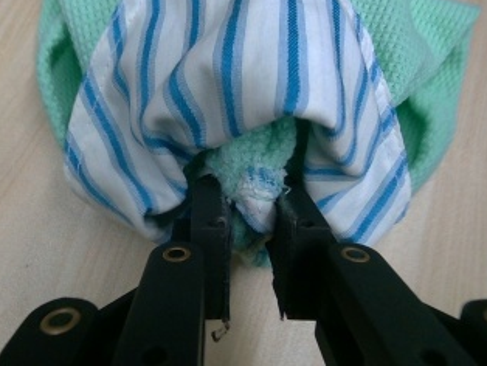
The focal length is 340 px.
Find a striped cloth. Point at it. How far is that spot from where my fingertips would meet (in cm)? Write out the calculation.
Where the fingertips would meet: at (244, 202), depth: about 11.4 cm
Striped cloth: at (214, 64), depth: about 7.1 cm
Ahead = object depth - fingertip depth = 7.1 - 11.4 = -4.3 cm
Right of the fingertips: about -1.0 cm
Down from the fingertips: about -3.2 cm
Total distance = sqrt(ahead^2 + right^2 + down^2) = sqrt((-4.3)^2 + (-1.0)^2 + (-3.2)^2) = 5.5 cm
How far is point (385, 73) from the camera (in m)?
0.09
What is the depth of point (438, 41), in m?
0.10
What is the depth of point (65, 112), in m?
0.12
